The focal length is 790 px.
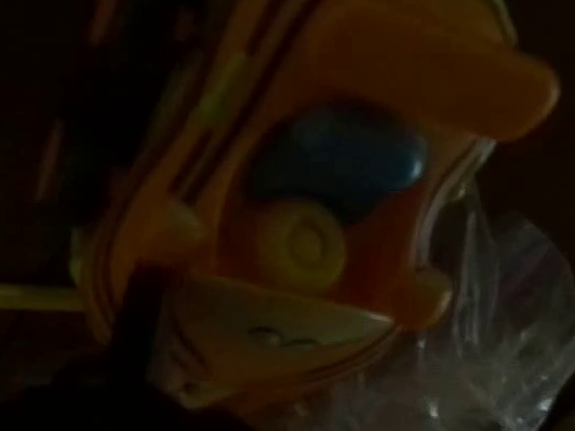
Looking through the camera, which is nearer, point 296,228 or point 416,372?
point 296,228

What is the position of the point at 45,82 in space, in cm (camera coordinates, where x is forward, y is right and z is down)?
(19.1, -6.0, -3.3)

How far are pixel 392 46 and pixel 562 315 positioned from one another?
0.114m

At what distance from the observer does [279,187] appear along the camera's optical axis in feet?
0.504

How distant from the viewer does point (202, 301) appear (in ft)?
0.527

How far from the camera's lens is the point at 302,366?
0.174 metres

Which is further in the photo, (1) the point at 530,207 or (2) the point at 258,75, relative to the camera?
(1) the point at 530,207

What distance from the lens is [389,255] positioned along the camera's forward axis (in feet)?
0.529

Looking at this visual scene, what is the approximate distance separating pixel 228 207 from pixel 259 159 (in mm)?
12

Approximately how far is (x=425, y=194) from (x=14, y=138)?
10.7 cm

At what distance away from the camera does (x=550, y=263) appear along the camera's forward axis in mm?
226

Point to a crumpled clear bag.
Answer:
(473, 365)

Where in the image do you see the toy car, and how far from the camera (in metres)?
(312, 146), 0.148 metres

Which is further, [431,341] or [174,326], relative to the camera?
[431,341]

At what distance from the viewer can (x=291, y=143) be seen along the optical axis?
148mm

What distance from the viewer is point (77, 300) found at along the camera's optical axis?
233 mm

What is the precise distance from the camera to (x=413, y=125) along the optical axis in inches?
5.81

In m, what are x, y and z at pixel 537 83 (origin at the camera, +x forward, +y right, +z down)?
(0.135, 0.042, -0.022)
